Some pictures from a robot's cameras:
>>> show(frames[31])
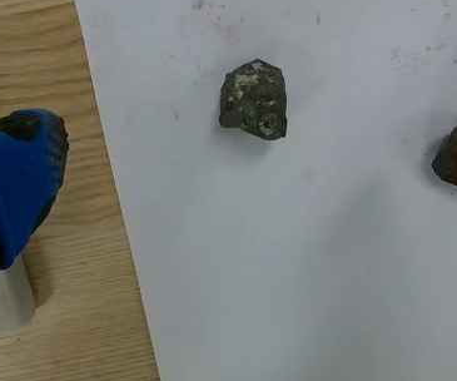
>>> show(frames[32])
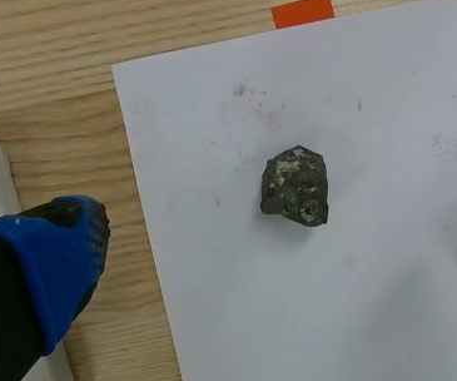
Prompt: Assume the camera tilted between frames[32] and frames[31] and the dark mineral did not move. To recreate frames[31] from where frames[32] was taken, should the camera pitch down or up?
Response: down

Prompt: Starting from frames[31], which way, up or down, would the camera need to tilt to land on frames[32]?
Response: up

